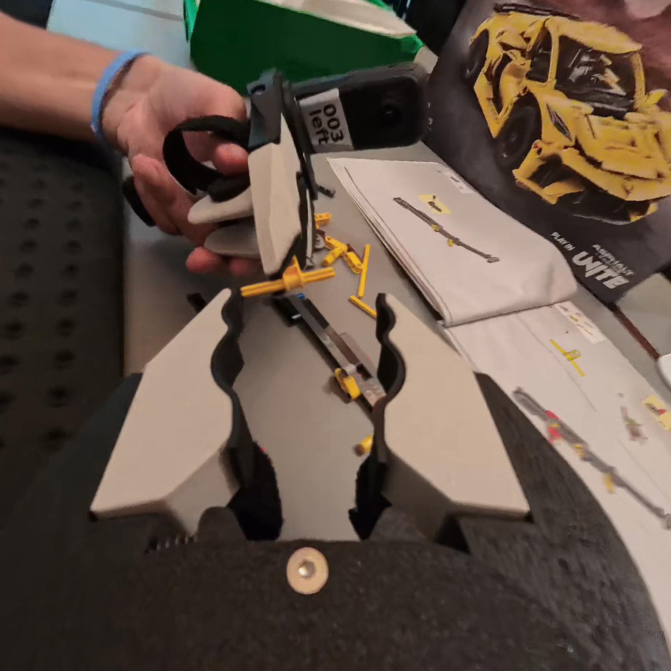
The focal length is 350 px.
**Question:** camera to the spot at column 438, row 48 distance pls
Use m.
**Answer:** 1.119 m.

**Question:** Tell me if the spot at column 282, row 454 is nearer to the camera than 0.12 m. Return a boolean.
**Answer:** False

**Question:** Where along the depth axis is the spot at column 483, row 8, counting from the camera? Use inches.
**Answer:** 16.7 in.

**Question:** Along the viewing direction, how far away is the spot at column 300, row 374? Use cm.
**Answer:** 24.2 cm.

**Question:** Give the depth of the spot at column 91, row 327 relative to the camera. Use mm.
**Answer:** 191 mm.

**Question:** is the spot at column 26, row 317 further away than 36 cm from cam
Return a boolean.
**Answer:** False

